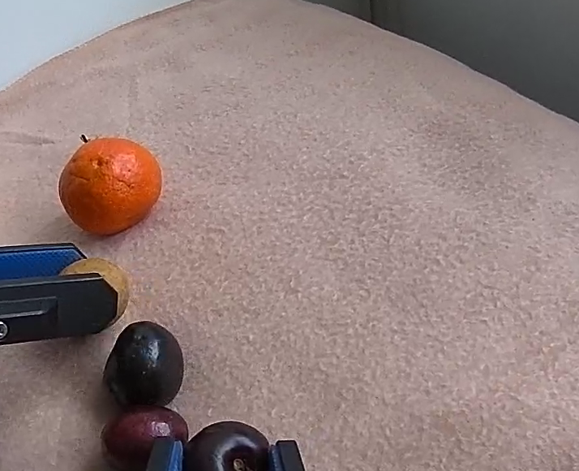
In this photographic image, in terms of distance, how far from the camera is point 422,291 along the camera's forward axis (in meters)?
0.163

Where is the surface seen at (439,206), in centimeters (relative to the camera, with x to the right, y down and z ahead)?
(5.8, -1.2, 18.8)

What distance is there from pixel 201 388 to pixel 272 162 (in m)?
0.105

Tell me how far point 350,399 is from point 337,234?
0.065 m

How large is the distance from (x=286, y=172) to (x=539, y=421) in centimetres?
13.6

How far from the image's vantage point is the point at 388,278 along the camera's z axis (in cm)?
16.8

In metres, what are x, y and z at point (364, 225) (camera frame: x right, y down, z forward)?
(0.028, -0.004, 0.185)

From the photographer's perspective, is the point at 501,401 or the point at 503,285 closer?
the point at 501,401

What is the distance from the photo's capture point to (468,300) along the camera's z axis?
0.159 meters

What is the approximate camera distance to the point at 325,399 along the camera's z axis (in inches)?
5.54

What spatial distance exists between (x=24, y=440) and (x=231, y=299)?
85mm

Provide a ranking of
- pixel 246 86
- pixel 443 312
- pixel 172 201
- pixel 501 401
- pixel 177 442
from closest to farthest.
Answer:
pixel 177 442 → pixel 501 401 → pixel 443 312 → pixel 172 201 → pixel 246 86

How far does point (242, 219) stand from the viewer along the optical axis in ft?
0.635

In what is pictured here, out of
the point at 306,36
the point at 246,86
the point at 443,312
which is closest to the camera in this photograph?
the point at 443,312

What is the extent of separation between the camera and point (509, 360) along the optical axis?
14.3 centimetres

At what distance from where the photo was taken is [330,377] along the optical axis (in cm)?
14.6

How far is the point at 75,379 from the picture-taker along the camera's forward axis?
152mm

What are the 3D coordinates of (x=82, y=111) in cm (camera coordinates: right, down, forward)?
(-11.6, -7.5, 26.7)

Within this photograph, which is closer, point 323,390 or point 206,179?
point 323,390

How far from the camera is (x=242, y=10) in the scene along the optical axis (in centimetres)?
32.9

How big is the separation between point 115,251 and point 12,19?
20.2cm

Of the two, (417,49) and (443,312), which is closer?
(443,312)

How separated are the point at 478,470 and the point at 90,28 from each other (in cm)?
34.2
